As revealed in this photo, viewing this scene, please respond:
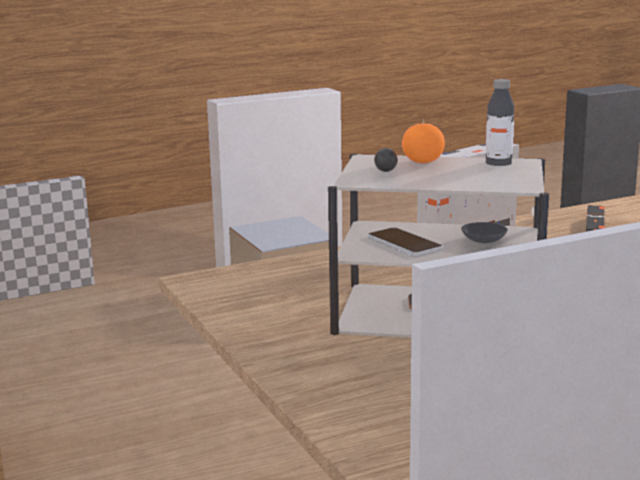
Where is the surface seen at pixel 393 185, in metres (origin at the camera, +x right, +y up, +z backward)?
(0.132, 0.098, -1.788)

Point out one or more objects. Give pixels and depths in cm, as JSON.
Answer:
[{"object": "ball", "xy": [385, 159], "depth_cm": 185.3}, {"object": "phone", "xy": [405, 241], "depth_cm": 190.1}]

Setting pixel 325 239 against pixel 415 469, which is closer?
pixel 415 469

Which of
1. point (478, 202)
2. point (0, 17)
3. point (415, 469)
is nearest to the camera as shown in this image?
point (415, 469)

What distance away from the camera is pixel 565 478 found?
50.45 inches

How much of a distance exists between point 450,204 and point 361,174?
1.569ft

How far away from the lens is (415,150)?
1901 mm

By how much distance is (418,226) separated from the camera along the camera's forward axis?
201.6 cm

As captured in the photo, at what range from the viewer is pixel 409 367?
5.678 feet

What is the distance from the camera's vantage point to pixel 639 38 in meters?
6.897

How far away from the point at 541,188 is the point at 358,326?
429mm

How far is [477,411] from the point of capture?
1.184 metres

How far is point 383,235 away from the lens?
1938mm

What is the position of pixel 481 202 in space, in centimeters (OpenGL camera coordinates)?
(38.1, 8.8, -235.4)

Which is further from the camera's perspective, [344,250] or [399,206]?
[399,206]

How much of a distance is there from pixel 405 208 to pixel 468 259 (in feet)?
13.843

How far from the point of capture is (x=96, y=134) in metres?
5.101

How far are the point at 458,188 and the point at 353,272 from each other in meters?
0.405
